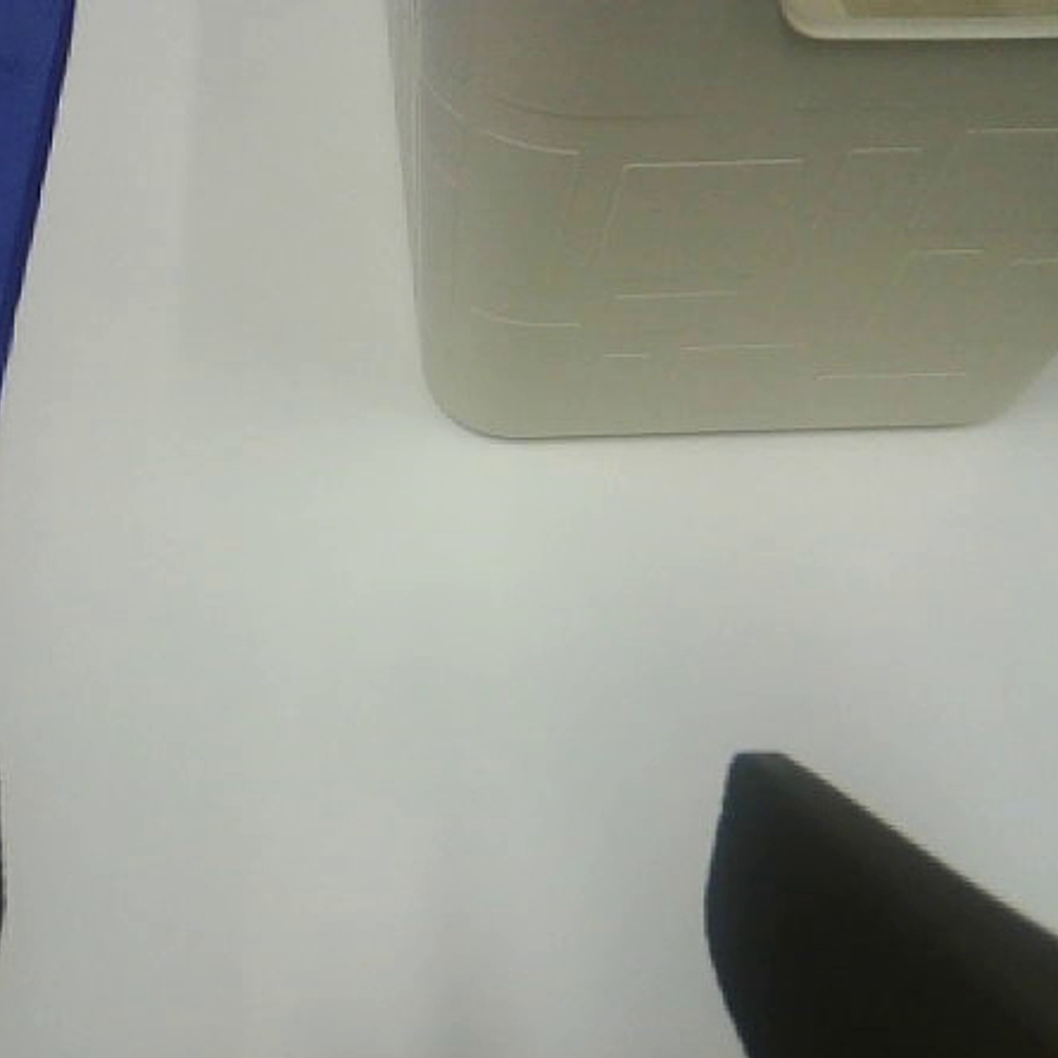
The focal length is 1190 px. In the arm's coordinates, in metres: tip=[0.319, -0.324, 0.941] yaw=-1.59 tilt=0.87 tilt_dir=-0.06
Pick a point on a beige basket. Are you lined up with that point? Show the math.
Beige basket: at (738, 265)
Spot straight below the gripper: (298, 1049)
Gap right in the picture ≈ 0.120 m
Gap up in the picture ≈ 0.199 m
Picture right, in the arm's axes = (cos(yaw), sin(yaw)) = (cos(-1.59), sin(-1.59)) = (-0.019, -1.000)
Picture up, in the arm's axes = (-sin(yaw), cos(yaw)) = (1.000, -0.019)
Move = gap right × picture right + gap up × picture up = 0.120 × (-0.019, -1.000) + 0.199 × (1.000, -0.019) = (0.197, -0.124) m
Target = tip + move = (0.319, -0.324) + (0.197, -0.124) = (0.516, -0.448) m
Distance to move = √(0.197² + (-0.124)²) = 0.233 m
Lined up (within 0.02 m)? 0.233 ≥ 0.02, so no
